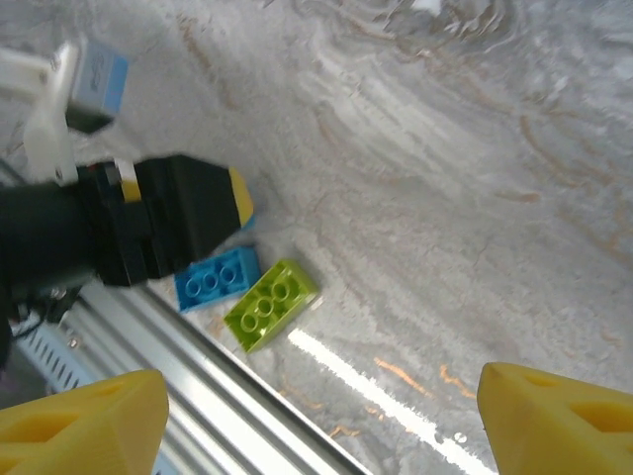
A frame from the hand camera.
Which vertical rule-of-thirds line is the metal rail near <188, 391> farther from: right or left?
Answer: right
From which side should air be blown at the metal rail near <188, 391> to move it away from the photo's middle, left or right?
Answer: right
